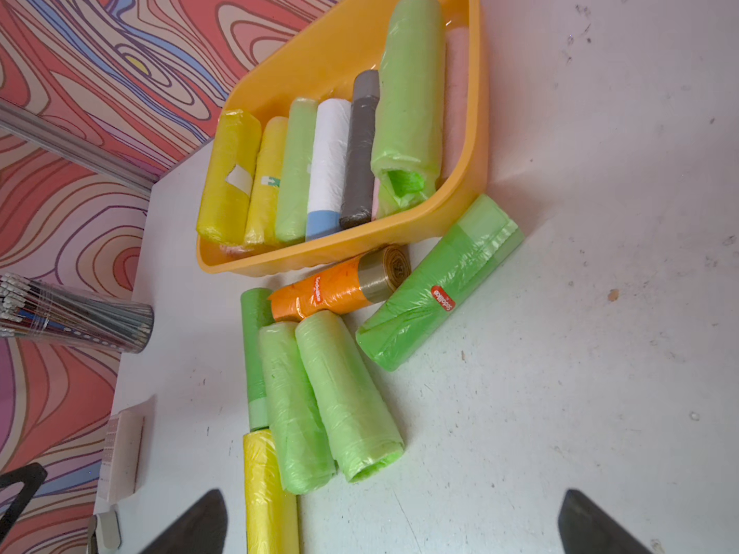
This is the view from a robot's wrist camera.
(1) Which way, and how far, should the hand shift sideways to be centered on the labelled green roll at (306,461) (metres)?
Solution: left 0.075 metres
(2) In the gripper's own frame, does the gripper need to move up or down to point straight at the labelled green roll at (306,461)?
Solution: down
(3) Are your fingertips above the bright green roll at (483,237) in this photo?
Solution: no
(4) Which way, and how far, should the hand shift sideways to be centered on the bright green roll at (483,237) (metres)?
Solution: right 0.064 metres
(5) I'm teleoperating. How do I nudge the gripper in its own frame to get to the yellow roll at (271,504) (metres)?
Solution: left 0.113 metres / down 0.206 metres / forward 0.152 metres
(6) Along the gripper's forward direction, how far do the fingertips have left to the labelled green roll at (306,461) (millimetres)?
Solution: 152 millimetres
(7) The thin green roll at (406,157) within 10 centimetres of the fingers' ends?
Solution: no
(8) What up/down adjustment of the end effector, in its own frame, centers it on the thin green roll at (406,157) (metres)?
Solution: up 0.069 metres
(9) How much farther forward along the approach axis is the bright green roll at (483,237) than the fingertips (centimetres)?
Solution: 18.6 centimetres
